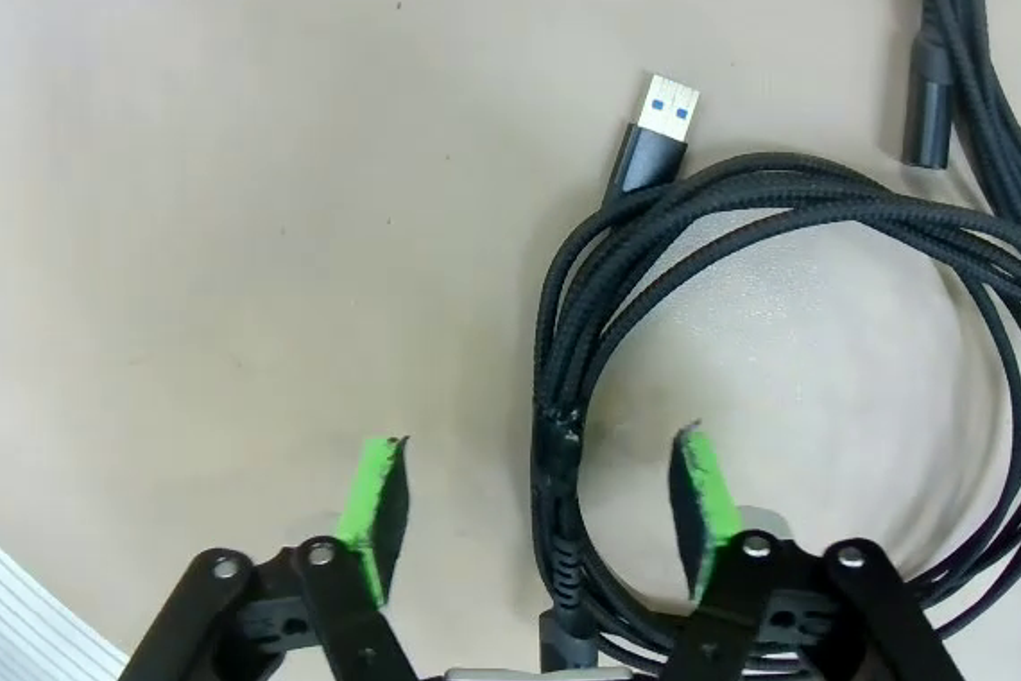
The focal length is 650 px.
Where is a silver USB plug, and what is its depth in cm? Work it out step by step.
Location: (669, 119)
Endpoints: (644, 99), (690, 116)
Apparent span = sqrt((690 - 644)^2 + (116 - 99)^2) = 49 px
Actual span ≈ 1.1 cm
Distance = focal length * actual span / apparent span = 650 * 1.1 / 49 = 14.6 cm
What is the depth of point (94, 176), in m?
0.15
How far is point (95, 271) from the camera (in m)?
0.15
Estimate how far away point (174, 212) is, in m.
0.15
